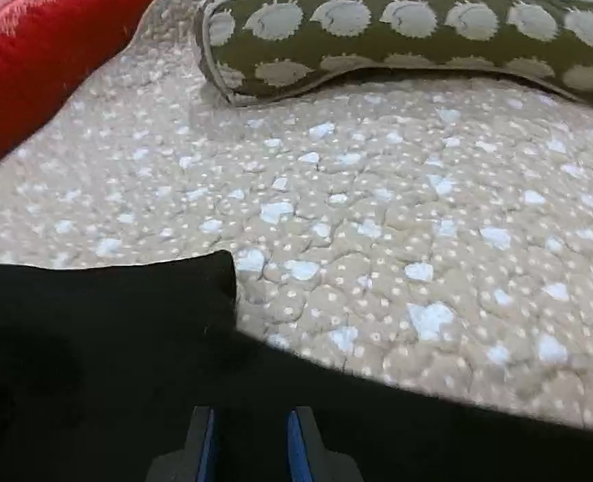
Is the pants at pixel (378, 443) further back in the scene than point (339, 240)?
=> No
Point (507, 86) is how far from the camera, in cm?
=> ~30.1 cm
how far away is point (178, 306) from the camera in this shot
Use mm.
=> ~151 mm
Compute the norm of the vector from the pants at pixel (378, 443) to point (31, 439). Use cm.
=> ~11.9 cm
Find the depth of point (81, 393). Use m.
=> ~0.129 m
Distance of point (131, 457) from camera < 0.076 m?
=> No
